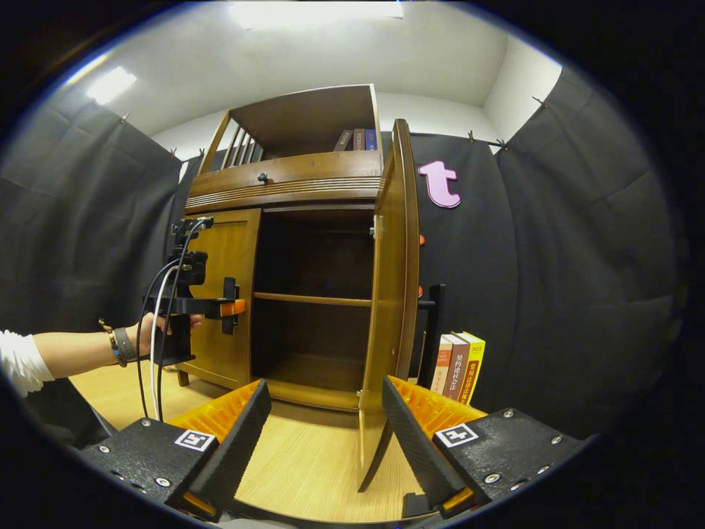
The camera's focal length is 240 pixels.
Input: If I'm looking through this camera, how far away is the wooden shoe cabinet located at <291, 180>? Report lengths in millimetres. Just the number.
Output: 509
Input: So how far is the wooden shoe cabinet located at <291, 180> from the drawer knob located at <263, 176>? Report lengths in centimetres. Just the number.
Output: 7.3
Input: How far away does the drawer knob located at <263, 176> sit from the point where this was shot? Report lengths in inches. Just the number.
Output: 19.6
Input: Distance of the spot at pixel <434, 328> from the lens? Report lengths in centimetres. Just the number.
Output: 19.7
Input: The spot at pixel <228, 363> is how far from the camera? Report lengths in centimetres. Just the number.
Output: 47.3
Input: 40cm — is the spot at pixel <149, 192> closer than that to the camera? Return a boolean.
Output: False
